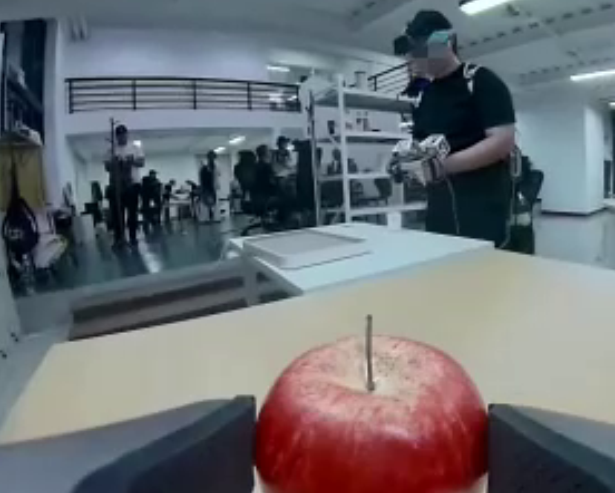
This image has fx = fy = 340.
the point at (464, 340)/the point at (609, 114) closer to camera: The point at (464, 340).
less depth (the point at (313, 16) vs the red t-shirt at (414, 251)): Not in frame.
